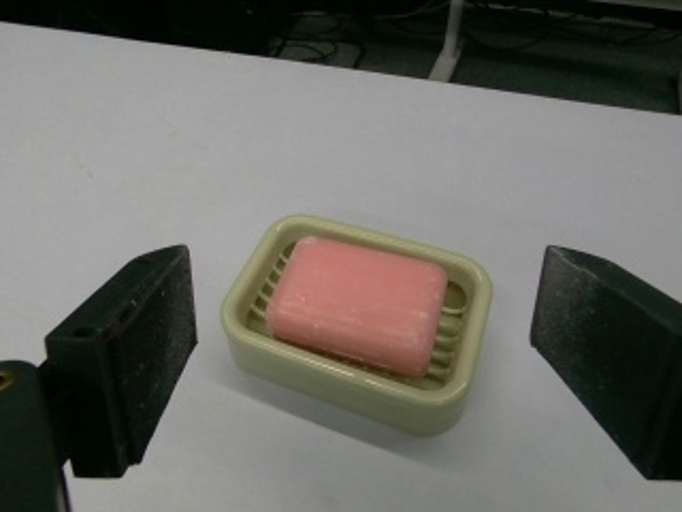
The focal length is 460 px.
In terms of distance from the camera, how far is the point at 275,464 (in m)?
0.210

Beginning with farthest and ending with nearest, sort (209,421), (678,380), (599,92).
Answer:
(599,92) → (209,421) → (678,380)

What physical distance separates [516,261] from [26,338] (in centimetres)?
28.5

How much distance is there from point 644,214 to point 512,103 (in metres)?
0.132

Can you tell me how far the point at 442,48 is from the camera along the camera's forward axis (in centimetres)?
166.3

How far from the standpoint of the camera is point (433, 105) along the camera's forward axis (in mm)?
370

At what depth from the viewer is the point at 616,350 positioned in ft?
0.257

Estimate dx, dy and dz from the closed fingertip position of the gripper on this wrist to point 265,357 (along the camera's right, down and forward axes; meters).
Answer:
(-0.040, 0.041, 0.102)

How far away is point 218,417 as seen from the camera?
22.4 cm

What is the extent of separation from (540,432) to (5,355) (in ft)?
0.922

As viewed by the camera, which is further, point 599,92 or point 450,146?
point 599,92

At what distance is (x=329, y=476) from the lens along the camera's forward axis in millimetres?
207

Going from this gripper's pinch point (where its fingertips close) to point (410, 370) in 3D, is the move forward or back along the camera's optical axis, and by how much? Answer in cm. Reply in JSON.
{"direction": "forward", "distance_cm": 8.8}

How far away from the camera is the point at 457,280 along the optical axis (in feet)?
0.786

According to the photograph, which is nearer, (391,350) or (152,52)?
(391,350)

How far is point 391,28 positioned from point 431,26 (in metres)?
0.153

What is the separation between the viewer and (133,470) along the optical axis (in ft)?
0.689

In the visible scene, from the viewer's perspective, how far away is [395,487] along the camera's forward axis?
203 mm

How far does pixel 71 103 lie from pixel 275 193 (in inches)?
8.85

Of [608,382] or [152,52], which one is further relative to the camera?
[152,52]

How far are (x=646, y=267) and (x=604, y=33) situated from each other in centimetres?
183.2

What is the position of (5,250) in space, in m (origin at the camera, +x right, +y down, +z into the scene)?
(-0.221, -0.004, 0.296)

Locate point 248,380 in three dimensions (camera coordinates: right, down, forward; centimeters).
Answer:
(-4.7, 6.4, 23.5)

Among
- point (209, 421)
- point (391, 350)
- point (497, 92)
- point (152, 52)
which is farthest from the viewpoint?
point (152, 52)

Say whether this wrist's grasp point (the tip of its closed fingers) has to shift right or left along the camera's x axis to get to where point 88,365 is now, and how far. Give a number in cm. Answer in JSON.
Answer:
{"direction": "left", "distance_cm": 4.0}

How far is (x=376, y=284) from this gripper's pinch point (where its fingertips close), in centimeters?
10.1

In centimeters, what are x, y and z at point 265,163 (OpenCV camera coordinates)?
(-5.5, -6.7, 33.5)
